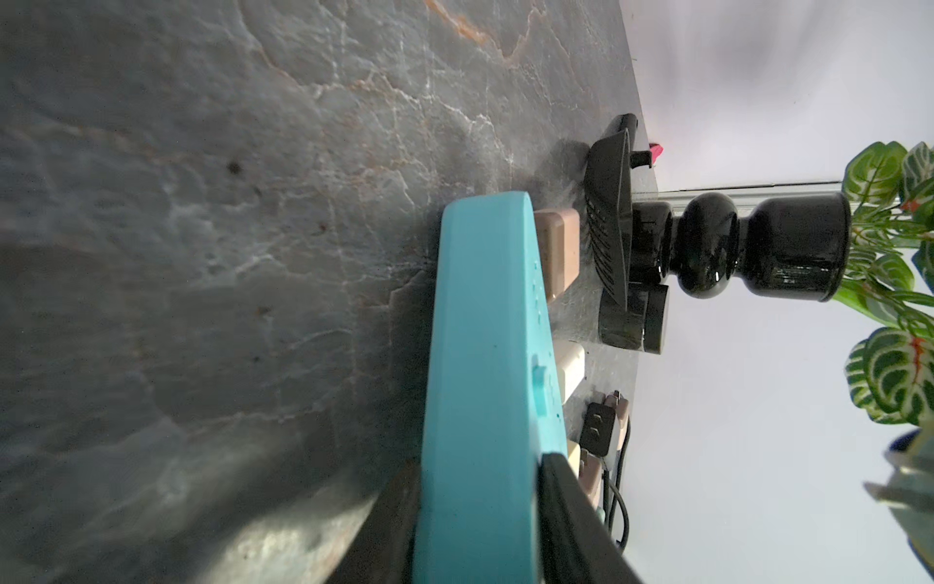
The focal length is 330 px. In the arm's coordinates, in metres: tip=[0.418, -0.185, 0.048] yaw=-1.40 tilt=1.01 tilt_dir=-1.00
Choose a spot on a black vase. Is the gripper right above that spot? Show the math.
Black vase: at (783, 248)
Going straight down, the gripper lands at: (390, 435)
Offset right in the picture ~ 0.314 m
Offset up in the picture ~ 0.055 m
Picture right, in the arm's axes = (cos(yaw), sin(yaw)) = (cos(-1.40), sin(-1.40)) = (0.170, -0.985)
Picture up, in the arm's axes = (-sin(yaw), cos(yaw)) = (0.985, 0.170)
Move = offset right * picture right + offset up * picture up = 0.314 * (0.170, -0.985) + 0.055 * (0.985, 0.170) = (0.108, -0.300) m
Goal = tip + move = (0.418, -0.185) + (0.108, -0.300) = (0.526, -0.485) m
Length of the move = sqrt(0.108**2 + (-0.300)**2) = 0.319 m
Lined up (within 0.02 m)? 0.319 >= 0.02, so no
